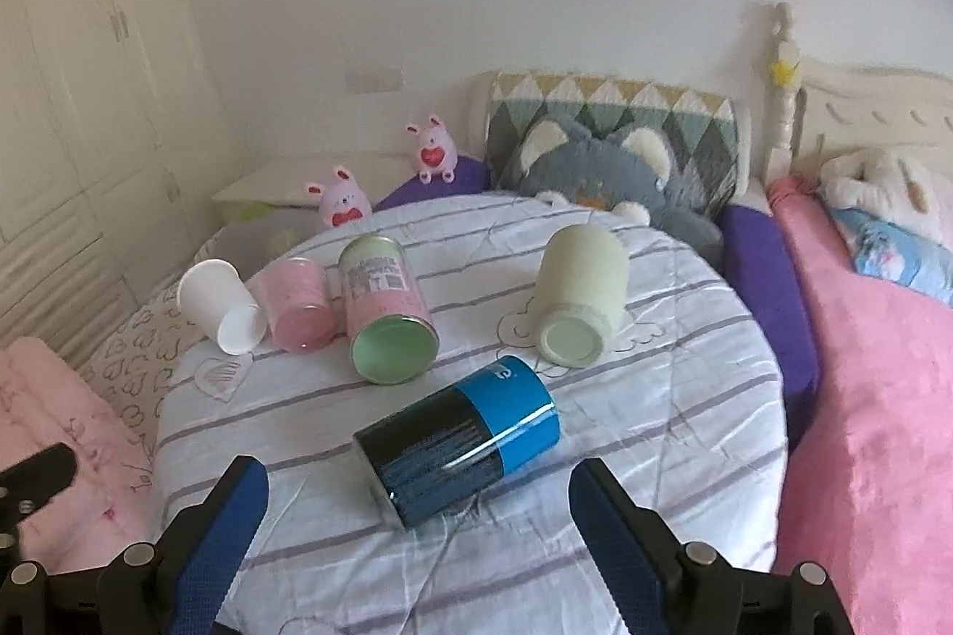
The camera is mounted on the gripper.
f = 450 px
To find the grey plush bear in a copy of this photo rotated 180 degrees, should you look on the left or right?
Left.
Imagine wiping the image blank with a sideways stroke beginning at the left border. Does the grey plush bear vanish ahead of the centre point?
No.
